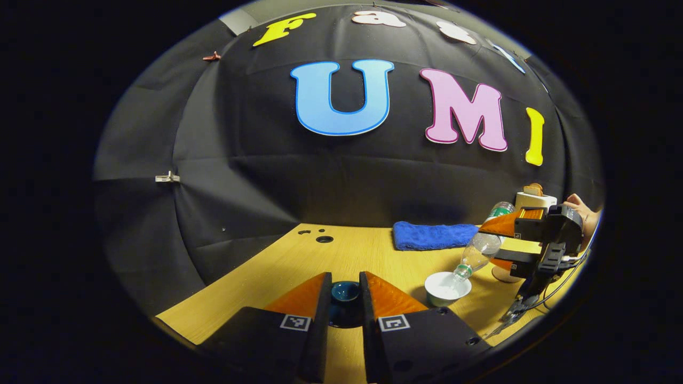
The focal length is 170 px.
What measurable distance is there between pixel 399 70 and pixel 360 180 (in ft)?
1.45

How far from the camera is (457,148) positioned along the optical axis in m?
0.42

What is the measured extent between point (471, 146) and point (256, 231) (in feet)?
2.84

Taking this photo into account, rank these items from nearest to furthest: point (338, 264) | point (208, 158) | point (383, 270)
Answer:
point (383, 270), point (338, 264), point (208, 158)

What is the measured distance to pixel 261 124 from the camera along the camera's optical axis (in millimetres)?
481

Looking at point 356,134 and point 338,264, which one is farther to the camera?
point 356,134

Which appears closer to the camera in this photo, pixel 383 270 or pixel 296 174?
pixel 383 270

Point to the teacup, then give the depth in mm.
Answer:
(447,288), 185 mm

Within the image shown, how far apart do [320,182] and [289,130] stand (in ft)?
0.71

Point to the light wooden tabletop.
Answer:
[368, 256]

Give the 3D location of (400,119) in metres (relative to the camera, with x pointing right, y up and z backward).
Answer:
(0.175, 0.250, -0.432)

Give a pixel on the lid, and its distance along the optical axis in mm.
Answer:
(344, 292), 116 mm

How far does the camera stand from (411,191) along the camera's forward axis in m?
0.51

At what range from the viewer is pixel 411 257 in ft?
1.25

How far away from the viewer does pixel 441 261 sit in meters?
0.34

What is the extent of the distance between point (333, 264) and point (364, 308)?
0.31 metres

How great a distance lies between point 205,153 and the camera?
0.47 m

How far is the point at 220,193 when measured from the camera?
523 mm

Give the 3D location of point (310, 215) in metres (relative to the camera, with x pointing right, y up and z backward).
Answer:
(-0.115, -0.090, -0.619)

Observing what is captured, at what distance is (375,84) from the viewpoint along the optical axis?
0.40m
